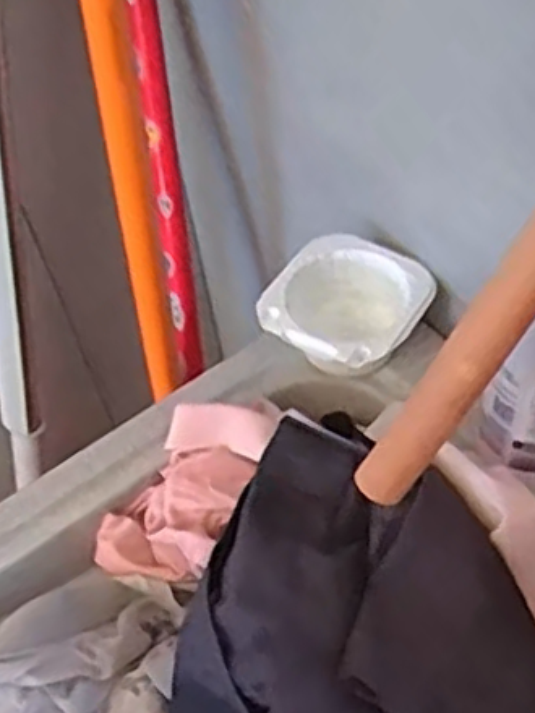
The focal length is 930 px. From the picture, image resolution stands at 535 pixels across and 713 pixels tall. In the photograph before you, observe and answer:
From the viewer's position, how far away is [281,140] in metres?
0.75

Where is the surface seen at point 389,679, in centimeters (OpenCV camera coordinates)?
(6.6, 17.4, 47.9)

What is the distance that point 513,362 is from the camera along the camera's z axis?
1.621ft

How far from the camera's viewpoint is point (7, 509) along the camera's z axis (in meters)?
0.60

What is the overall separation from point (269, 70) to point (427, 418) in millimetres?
395

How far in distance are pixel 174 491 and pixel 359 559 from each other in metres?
0.13

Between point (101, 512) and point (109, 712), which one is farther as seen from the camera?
point (101, 512)

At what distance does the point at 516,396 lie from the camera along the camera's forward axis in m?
0.51

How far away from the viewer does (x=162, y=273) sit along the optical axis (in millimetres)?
794

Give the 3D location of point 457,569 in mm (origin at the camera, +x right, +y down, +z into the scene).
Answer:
(108, 121, 512)

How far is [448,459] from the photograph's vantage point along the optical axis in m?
0.51

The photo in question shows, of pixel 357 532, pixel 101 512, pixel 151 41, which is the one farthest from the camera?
pixel 151 41

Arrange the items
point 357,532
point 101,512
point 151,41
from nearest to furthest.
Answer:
point 357,532 < point 101,512 < point 151,41

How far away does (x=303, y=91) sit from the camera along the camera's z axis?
0.71 m

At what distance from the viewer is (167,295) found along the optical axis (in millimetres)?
813

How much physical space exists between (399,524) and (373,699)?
0.326 feet

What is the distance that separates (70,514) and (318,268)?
0.779 feet

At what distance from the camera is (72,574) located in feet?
2.02

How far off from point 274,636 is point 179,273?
43.1 cm

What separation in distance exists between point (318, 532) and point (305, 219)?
323mm

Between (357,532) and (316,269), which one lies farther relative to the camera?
(316,269)

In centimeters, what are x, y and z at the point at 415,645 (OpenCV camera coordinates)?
(8.1, 15.8, 48.9)
